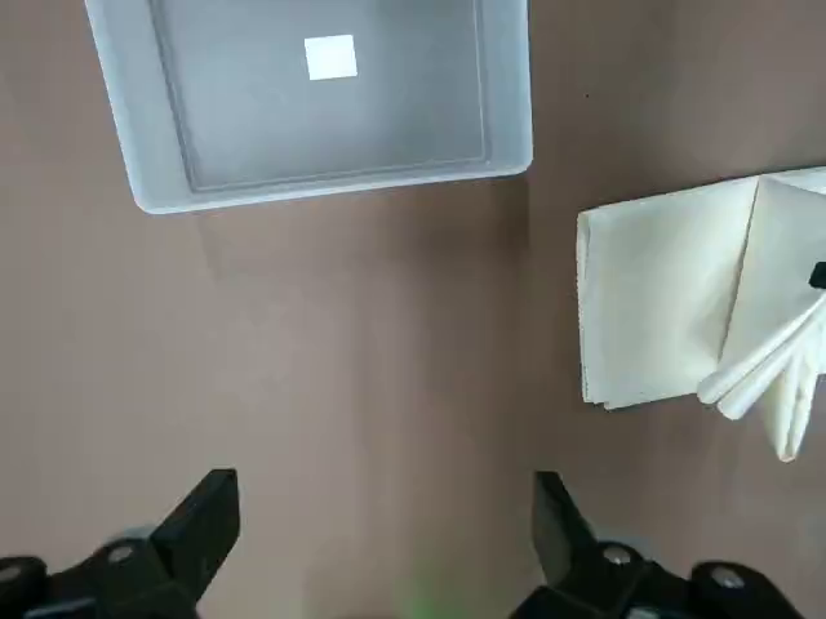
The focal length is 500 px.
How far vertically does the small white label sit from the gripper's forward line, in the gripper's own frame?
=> up 256 mm
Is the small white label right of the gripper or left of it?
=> left
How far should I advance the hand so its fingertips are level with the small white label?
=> 349 mm
